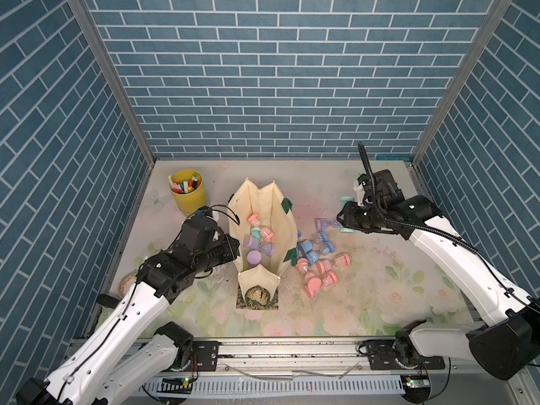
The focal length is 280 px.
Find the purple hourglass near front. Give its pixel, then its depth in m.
(268, 248), 0.914 m
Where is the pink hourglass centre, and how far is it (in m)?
(267, 234), 0.936 m
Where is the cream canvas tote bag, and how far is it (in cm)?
(264, 225), 100.3 cm
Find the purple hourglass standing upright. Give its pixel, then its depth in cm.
(254, 257), 83.1 cm
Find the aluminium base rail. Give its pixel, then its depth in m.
(251, 371), 0.736 m
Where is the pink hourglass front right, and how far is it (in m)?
(344, 258), 0.902 m
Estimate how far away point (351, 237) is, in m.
0.993
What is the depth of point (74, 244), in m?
0.785
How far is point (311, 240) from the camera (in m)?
0.961
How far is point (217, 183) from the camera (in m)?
1.145
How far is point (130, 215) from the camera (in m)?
1.096
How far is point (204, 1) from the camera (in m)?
0.796
